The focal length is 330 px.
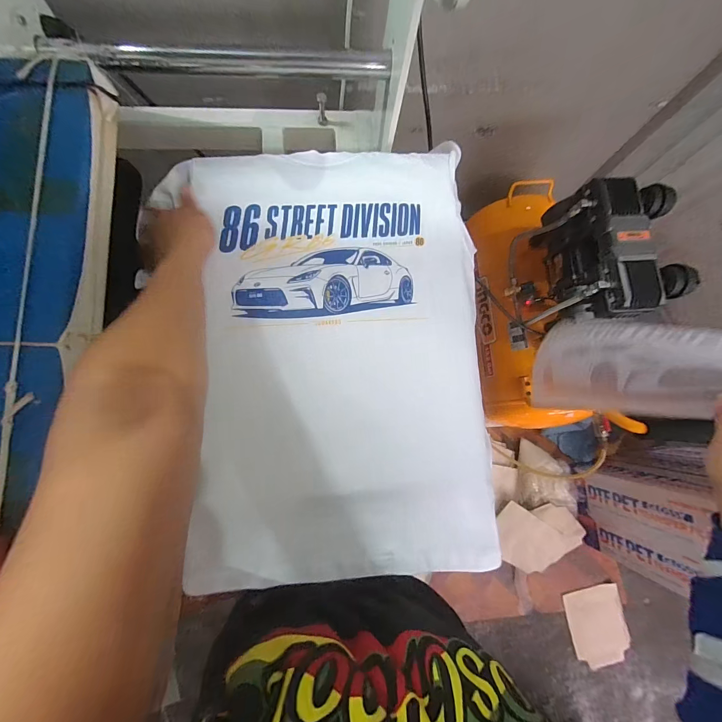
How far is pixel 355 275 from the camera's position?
473mm

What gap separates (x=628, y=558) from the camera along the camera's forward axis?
113.8 cm

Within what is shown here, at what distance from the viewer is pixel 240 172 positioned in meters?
0.500

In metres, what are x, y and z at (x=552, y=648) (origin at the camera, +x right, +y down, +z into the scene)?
(0.752, 1.129, 1.302)

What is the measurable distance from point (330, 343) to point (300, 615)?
1.101 feet

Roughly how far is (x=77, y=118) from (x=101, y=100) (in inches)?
1.43

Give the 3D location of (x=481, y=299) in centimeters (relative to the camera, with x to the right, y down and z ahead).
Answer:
(35.3, -17.9, 97.2)

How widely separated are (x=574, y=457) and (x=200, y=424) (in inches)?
58.13

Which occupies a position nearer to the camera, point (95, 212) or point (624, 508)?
point (95, 212)

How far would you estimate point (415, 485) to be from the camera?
44.3cm

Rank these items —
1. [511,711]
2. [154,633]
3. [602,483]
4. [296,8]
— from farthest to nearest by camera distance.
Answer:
[602,483] → [296,8] → [511,711] → [154,633]

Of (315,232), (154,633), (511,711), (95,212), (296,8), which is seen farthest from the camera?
(296,8)

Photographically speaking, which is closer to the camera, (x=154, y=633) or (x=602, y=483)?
(x=154, y=633)

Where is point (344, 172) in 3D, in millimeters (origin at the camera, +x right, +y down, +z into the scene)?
(-24, -283, 498)

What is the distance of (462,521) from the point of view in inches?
17.09

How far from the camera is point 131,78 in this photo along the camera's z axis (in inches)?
25.16

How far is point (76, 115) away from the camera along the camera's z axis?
0.356 meters

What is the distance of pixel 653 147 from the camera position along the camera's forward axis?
91.6 centimetres

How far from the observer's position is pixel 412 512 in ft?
1.428

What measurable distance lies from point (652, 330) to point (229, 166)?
698 millimetres

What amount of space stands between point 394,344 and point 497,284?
24.75 inches

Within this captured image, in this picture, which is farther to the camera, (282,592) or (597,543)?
(597,543)

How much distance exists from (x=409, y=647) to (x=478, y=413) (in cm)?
27.3
